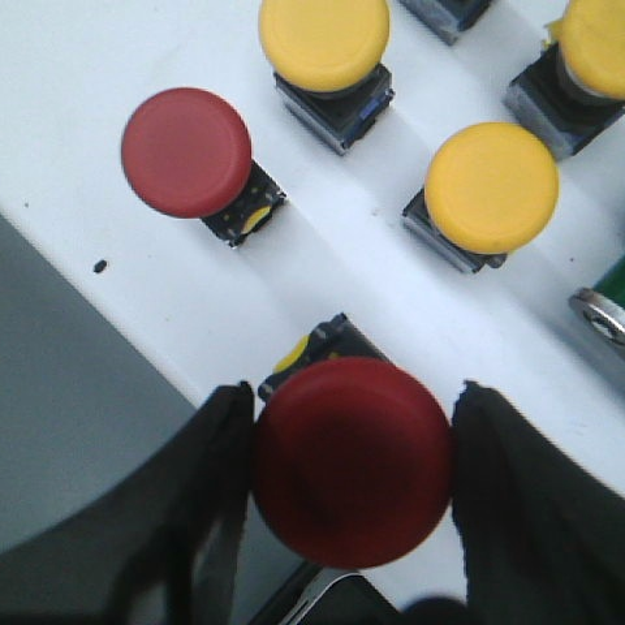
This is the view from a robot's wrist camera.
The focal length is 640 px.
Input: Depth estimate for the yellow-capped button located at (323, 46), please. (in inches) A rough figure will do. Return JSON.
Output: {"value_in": 7}
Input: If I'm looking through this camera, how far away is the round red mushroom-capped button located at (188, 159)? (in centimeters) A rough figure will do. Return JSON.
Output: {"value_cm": 19}
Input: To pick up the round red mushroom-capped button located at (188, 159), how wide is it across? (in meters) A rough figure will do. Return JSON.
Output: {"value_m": 0.04}
